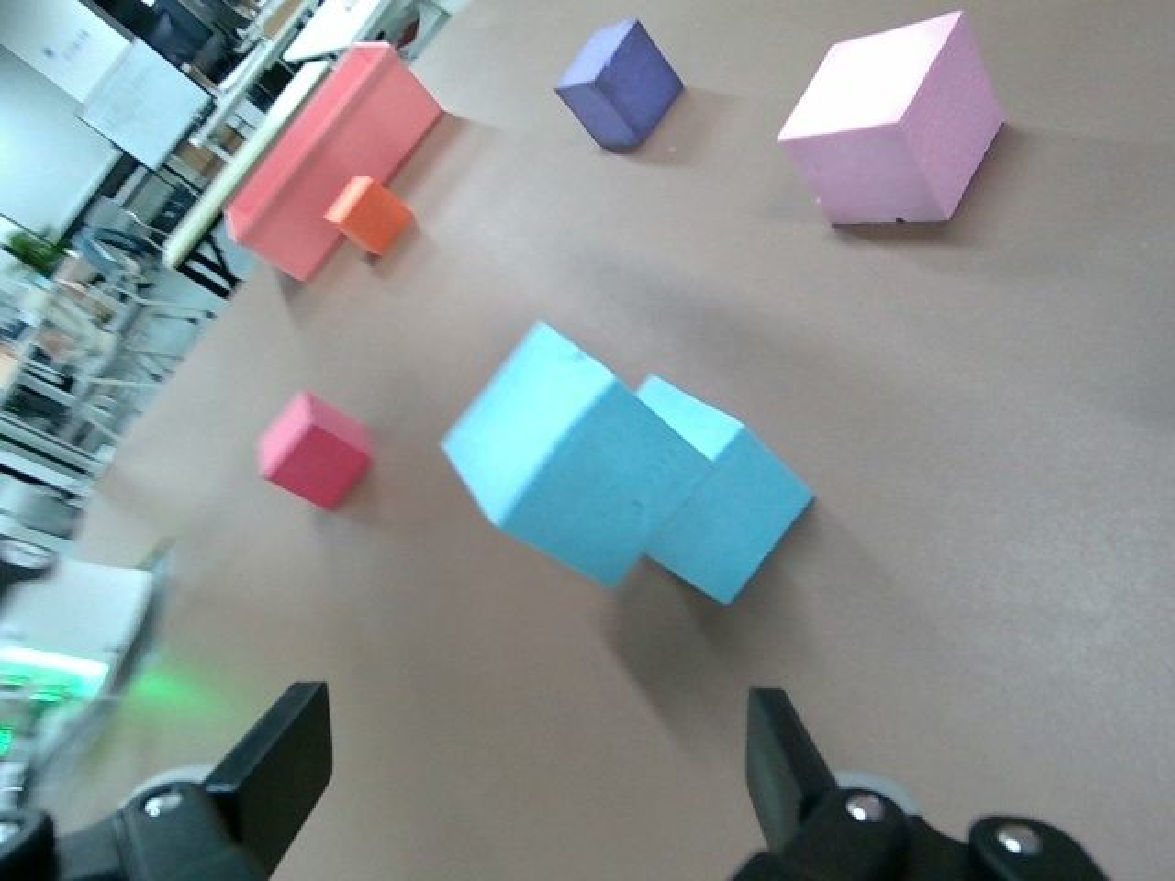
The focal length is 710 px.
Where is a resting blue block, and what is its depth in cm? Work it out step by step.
Position in the image: (617, 83)
Edges: (587, 43), (654, 128)
Size in the image = sqrt((654 - 587)^2 + (128 - 43)^2) = 108 px
True size: about 8.1 cm
Distance from the camera = focal length * true size / size in the image = 710 * 8.1 / 108 = 53.2 cm
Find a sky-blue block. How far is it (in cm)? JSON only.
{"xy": [564, 459], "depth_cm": 22.5}
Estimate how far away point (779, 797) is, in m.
0.122
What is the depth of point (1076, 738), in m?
0.200
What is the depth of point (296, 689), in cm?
14.2
